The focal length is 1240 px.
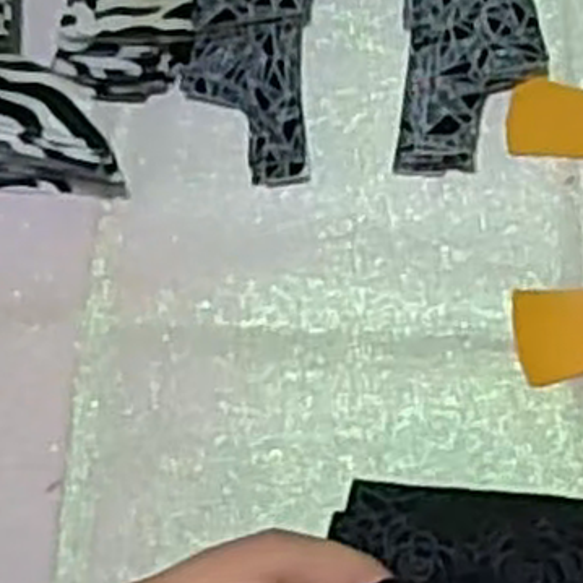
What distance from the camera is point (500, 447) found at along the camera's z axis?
0.61m

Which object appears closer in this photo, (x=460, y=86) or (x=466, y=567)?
(x=466, y=567)

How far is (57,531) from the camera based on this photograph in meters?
0.62

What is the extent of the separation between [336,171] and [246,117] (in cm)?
6.1

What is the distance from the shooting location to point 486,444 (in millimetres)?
612

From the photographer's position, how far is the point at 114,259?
2.230ft

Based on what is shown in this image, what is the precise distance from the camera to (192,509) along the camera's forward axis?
0.62m

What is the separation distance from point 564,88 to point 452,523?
0.27 metres

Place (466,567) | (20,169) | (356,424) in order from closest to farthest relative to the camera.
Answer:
(466,567) < (356,424) < (20,169)

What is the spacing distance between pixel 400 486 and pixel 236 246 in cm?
16.1

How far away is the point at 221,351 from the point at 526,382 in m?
0.16

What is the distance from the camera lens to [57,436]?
64.3 centimetres

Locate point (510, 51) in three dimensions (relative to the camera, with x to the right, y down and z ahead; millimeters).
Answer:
(121, -133, 674)

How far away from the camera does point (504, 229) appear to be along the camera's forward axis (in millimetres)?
663

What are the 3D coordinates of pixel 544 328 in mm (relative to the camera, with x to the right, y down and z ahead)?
(130, 19, 630)

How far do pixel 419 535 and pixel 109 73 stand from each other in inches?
12.16

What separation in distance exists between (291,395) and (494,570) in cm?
13.7

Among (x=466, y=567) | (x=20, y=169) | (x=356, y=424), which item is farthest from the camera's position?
(x=20, y=169)

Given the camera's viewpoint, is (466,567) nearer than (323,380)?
Yes

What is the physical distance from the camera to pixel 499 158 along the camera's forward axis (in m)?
0.68

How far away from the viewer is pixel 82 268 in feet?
2.23

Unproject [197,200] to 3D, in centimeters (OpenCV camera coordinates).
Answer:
(-5.1, -5.0, 68.7)
